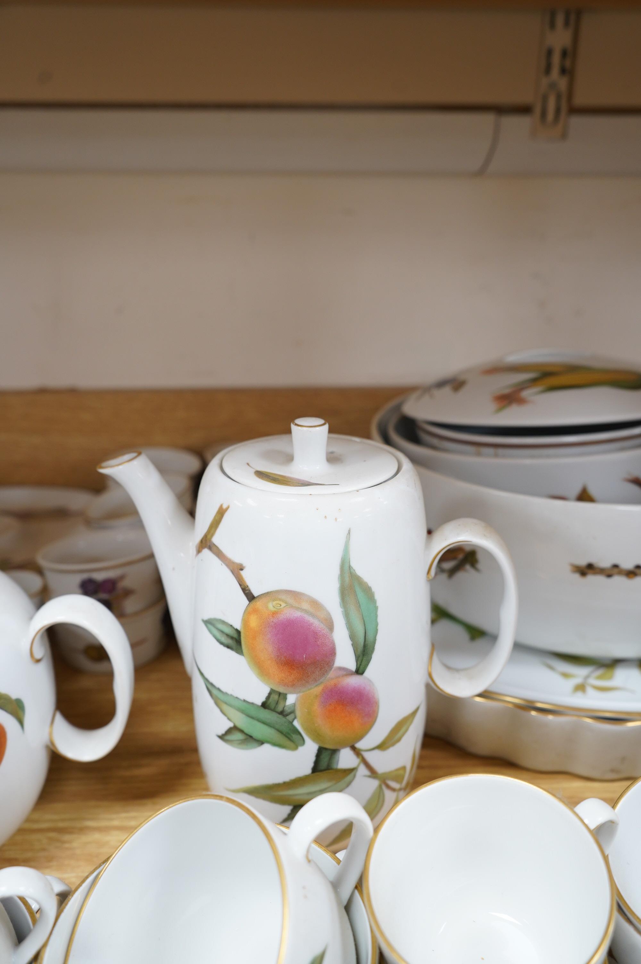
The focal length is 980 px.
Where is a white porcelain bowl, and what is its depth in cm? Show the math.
Position in the image: (104, 568)
Edges: (37, 555), (159, 579)
Size in the image = sqrt((159 - 37)**2 + (579 - 555)**2) = 124 px
Actual size ~ 7.6 cm
Distance from the camera = focal length * actual size / size in the image = 980 * 7.6 / 124 = 60.1 cm
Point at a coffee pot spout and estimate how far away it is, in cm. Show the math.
Position in the image: (162, 537)
Edges: (135, 452), (191, 672)
Size in the image = sqrt((191 - 135)**2 + (672 - 452)**2) = 227 px
Actual size ~ 11.5 cm
Distance from the camera = focal length * actual size / size in the image = 980 * 11.5 / 227 = 49.6 cm
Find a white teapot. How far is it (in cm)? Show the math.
Position in the image: (309, 612)
Edges: (266, 439), (373, 818)
Size in the image = sqrt((373 - 266)**2 + (818 - 439)**2) = 394 px
Actual size ~ 18.3 cm
Distance from the camera = focal length * actual size / size in the image = 980 * 18.3 / 394 = 45.5 cm
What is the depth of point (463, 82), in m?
0.647
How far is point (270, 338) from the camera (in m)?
0.763
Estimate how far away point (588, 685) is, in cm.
54.5
